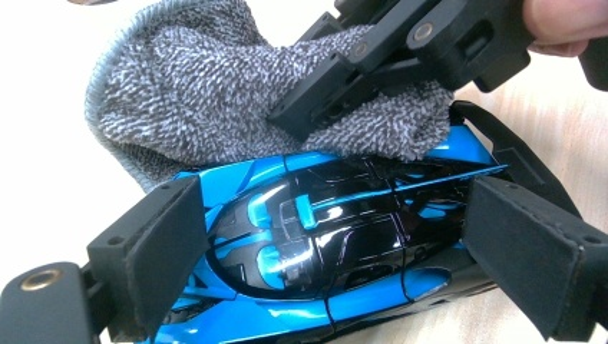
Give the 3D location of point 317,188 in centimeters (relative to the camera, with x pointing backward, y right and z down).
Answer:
(-10.4, 0.4, 0.5)

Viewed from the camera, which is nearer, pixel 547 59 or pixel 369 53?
pixel 369 53

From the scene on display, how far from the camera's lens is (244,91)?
0.114 metres

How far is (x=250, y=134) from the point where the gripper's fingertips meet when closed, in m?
0.039

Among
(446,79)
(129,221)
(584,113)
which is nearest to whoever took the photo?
(129,221)

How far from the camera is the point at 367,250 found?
0.307ft

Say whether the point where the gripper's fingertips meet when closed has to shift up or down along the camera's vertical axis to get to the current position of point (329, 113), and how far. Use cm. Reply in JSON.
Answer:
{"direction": "up", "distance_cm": 2.9}

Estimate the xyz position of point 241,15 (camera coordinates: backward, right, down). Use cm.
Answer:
(-13.7, -2.8, -7.0)

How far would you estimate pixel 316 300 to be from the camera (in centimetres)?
9.1

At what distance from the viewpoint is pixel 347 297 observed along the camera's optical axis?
0.300 feet

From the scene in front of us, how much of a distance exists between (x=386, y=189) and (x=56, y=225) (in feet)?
0.423

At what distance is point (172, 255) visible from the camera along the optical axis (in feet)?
0.229

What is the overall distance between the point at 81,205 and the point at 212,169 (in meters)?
0.064

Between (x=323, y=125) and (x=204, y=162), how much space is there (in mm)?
47

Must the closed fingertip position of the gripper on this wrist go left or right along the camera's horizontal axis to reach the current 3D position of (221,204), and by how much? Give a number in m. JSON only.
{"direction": "left", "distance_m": 0.038}

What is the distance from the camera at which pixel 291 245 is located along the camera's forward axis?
0.096 meters

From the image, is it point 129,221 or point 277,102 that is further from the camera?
point 277,102

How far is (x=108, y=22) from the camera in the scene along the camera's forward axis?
207 millimetres

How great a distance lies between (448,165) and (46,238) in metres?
0.156

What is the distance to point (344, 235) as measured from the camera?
9.5 cm

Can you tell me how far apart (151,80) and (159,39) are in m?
0.018

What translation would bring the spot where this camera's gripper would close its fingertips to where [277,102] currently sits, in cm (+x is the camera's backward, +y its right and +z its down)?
(-0.5, -2.0, -3.4)

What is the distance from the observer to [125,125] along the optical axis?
0.345 ft

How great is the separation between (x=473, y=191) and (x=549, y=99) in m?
0.150

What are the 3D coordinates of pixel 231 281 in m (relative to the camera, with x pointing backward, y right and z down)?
(-0.093, -0.022, 0.033)

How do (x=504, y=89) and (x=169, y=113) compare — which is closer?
(x=169, y=113)

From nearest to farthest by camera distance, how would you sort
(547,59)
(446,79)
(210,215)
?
(446,79)
(210,215)
(547,59)
